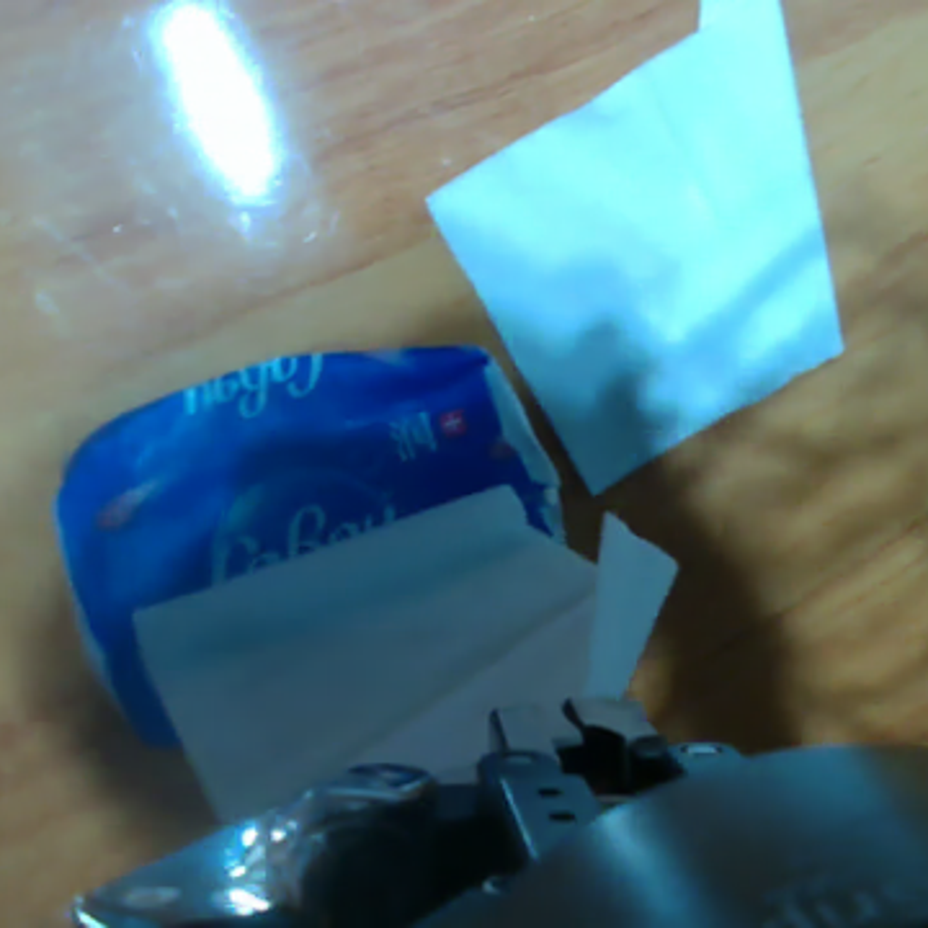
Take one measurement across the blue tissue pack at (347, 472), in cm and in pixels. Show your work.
Actual size ≈ 14.4 cm
Endpoints: (78, 616), (508, 387)
Size in the image = √((508 - 78)² + (616 - 387)²) = 487 px
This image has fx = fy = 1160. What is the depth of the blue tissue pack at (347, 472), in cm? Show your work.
Distance = focal length × actual size / size in the image = 1160 × 14.4 / 487 = 34.3 cm
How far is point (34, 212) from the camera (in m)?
0.362
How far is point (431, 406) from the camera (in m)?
0.353
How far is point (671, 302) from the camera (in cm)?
39.0
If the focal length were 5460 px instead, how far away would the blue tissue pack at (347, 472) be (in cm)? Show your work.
Distance = focal length × actual size / size in the image = 5460 × 14.4 / 487 = 161.4 cm
